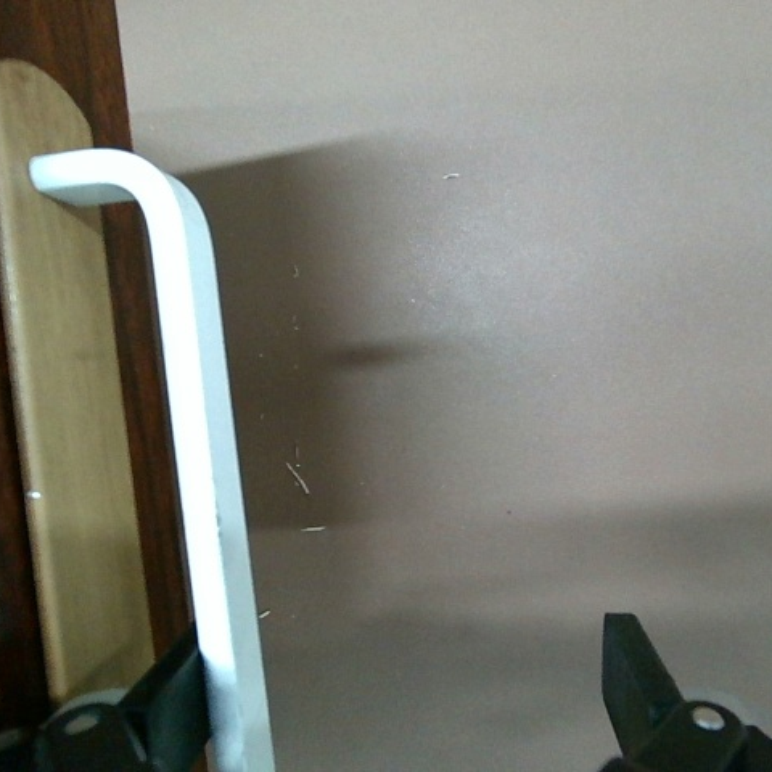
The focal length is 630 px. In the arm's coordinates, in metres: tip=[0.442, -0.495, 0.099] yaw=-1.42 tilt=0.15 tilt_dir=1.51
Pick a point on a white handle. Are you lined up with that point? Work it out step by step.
White handle: pixel (86, 177)
Where the gripper would land: (473, 521)
Gap right in the picture ~ -0.060 m
Gap up in the picture ~ 0.110 m
Picture right, in the arm's axes = (cos(yaw), sin(yaw)) = (cos(-1.42), sin(-1.42)) = (0.150, -0.989)
Picture up, in the arm's axes = (-sin(yaw), cos(yaw)) = (0.989, 0.150)
Move = gap right * picture right + gap up * picture up = -0.060 * (0.150, -0.989) + 0.110 * (0.989, 0.150) = (0.100, 0.076) m
Target = tip + move = (0.442, -0.495) + (0.100, 0.076) = (0.542, -0.419) m
Length of the move = sqrt(0.100**2 + 0.076**2) = 0.126 m
Lined up (within 0.02 m)? 0.126 >= 0.02, so no
